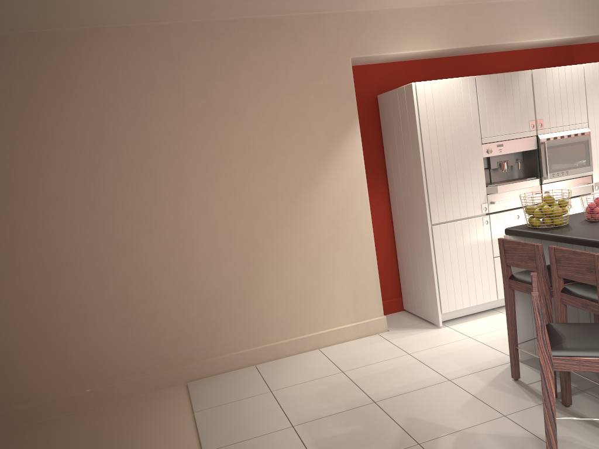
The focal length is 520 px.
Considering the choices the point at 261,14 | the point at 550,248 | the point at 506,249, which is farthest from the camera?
the point at 261,14

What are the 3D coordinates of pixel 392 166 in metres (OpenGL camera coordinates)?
(0.93, 0.55, -5.21)

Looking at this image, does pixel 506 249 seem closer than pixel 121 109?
Yes

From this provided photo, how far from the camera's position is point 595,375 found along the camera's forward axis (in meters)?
3.56

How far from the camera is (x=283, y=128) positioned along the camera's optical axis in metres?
4.58

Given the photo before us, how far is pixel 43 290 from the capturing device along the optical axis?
13.5ft

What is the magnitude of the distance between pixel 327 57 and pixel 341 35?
0.25 m

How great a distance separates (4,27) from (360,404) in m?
3.73

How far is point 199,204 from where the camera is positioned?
14.5ft

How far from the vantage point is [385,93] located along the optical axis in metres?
5.08

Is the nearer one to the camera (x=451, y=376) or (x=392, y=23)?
(x=451, y=376)

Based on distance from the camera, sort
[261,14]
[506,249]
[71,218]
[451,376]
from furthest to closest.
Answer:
[261,14] → [71,218] → [451,376] → [506,249]

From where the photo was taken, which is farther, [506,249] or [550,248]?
[506,249]

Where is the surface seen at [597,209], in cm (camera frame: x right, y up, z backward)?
(207, 8, -360)

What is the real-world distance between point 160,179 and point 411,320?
279cm

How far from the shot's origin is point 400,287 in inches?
217

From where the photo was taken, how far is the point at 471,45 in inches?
199

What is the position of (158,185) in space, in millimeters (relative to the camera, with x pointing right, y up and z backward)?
(-1173, 302, -4306)

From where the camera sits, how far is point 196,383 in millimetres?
4415

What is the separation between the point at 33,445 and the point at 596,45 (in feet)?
22.6

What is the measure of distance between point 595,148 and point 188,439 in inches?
183

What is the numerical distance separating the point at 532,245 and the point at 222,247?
8.09 feet

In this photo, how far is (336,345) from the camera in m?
4.82
